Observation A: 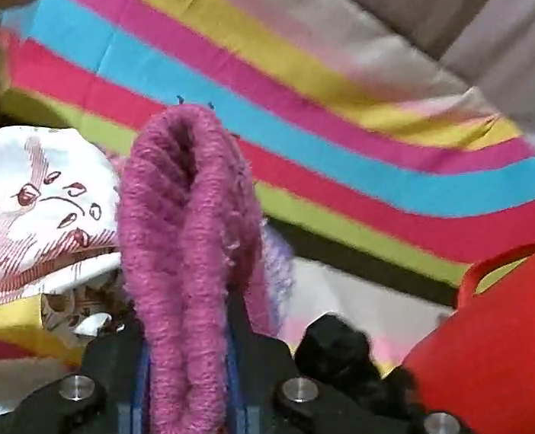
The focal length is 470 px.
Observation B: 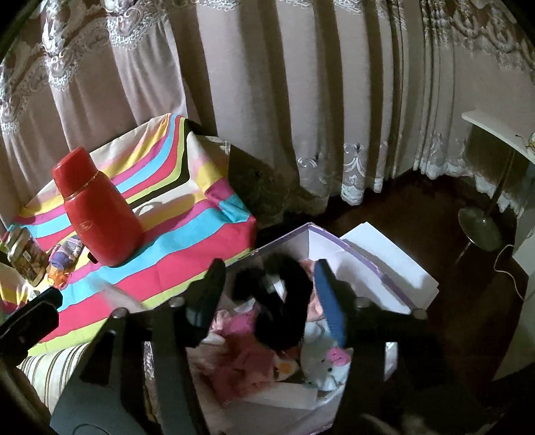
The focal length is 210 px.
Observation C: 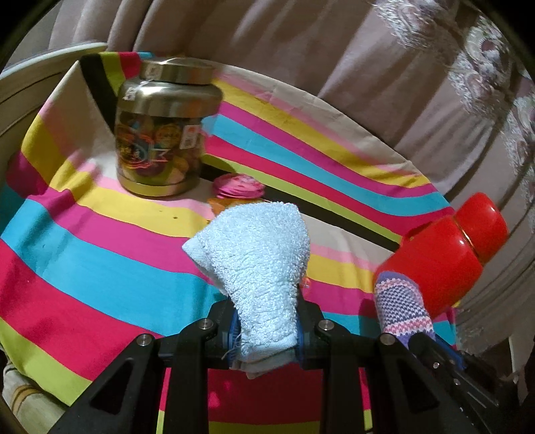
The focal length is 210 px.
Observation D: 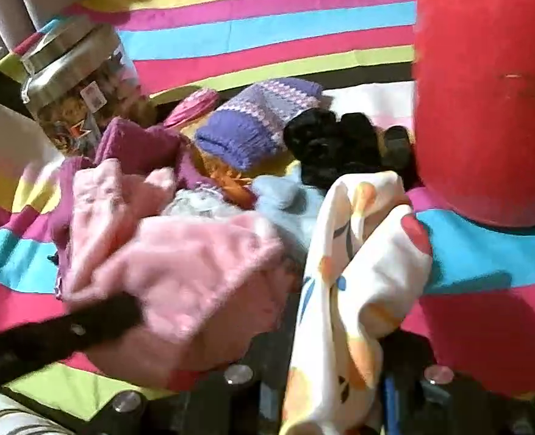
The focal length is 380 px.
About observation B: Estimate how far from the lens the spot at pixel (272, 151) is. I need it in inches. 29.9 inches.
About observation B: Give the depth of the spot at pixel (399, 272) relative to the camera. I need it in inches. 13.2 inches.
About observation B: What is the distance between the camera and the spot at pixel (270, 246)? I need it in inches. 12.0 inches.
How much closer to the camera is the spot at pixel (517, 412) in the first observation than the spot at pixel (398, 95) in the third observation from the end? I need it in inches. 21.9 inches.
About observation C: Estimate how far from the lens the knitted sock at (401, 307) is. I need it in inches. 5.6 inches.
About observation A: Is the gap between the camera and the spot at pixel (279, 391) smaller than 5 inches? Yes.
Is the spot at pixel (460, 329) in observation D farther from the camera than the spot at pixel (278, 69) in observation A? No.
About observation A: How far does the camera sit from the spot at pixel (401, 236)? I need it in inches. 20.0 inches.
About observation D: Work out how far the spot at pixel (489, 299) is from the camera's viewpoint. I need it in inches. 7.4 inches.
